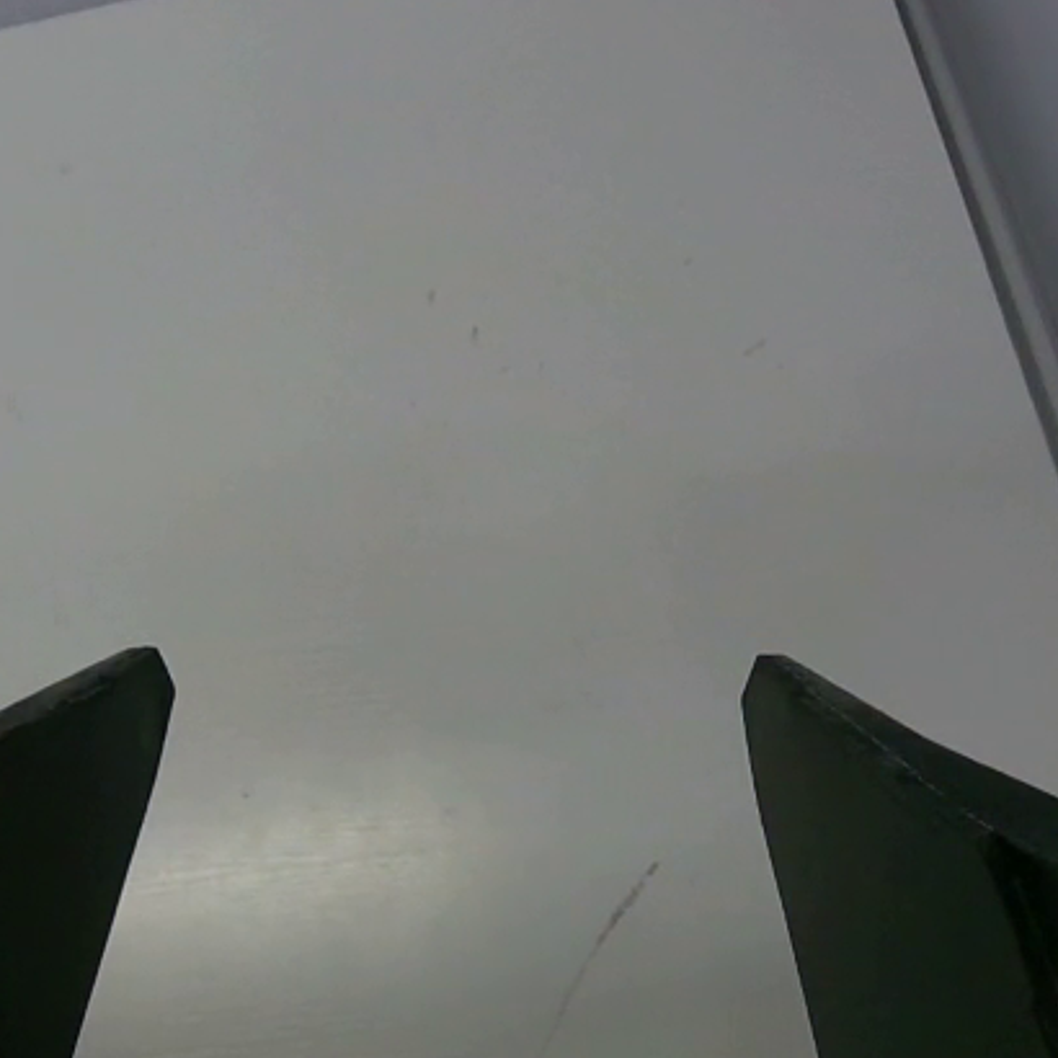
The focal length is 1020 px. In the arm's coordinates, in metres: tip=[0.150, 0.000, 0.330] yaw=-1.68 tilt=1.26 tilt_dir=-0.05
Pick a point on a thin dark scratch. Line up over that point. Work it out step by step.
Thin dark scratch: pixel (610, 927)
Spot straight below the gripper: (613, 861)
Gap right in the picture ≈ -0.002 m
Gap up in the picture ≈ -0.027 m
Picture right, in the arm's axes = (cos(yaw), sin(yaw)) = (cos(-1.68), sin(-1.68)) = (-0.109, -0.994)
Picture up, in the arm's axes = (-sin(yaw), cos(yaw)) = (0.994, -0.109)
Move = gap right × picture right + gap up × picture up = -0.002 × (-0.109, -0.994) + (-0.027) × (0.994, -0.109) = (-0.027, 0.005) m
New position = tip + move = (0.150, 0.000) + (-0.027, 0.005) = (0.123, 0.005) m
Distance to move = √((-0.027)² + 0.005²) = 0.027 m
Lined up before moving (within 0.02 m)? 0.027 ≥ 0.02, so no
